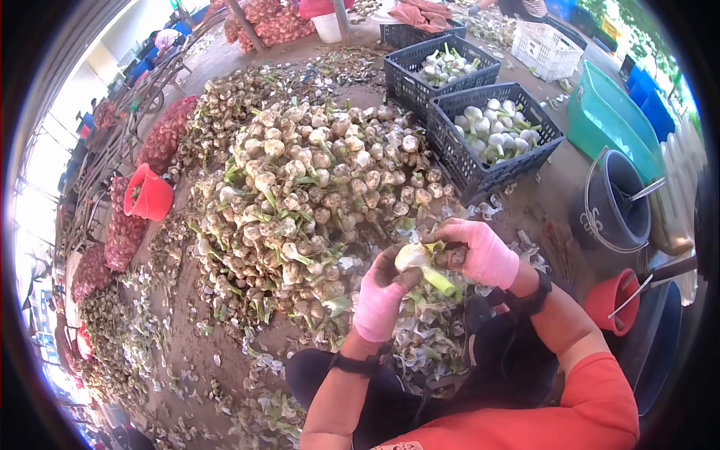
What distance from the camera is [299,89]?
3.316ft

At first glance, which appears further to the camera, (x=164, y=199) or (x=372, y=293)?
(x=164, y=199)

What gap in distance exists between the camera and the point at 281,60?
117.5cm

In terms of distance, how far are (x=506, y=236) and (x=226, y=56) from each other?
96.53 inches

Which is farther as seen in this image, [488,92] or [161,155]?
[161,155]

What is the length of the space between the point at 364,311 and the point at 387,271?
7.2 cm

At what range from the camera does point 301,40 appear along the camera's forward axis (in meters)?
1.235

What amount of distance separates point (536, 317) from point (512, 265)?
4.07 inches

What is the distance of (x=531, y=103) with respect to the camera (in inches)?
23.30

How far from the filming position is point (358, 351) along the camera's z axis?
27.5 cm

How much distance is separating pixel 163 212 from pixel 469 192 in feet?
4.668

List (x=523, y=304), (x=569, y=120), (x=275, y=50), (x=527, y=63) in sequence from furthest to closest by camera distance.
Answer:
(x=275, y=50) → (x=527, y=63) → (x=569, y=120) → (x=523, y=304)

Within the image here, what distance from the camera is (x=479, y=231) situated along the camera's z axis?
26.2cm

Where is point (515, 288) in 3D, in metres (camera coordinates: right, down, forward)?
(0.207, 0.089, 0.252)

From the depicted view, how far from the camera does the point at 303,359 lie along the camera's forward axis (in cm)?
33.5

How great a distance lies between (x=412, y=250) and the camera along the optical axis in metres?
0.303

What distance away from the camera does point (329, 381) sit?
270 millimetres

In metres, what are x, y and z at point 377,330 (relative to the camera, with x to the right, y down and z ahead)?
(0.021, 0.142, 0.277)

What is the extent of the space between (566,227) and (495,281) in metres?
0.717

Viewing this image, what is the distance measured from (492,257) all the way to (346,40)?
139.6 centimetres

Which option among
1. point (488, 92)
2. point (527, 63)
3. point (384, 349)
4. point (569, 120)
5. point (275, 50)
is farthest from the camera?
point (275, 50)

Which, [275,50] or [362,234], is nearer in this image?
[362,234]

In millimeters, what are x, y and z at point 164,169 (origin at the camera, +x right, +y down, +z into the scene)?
(-1268, -337, 1047)
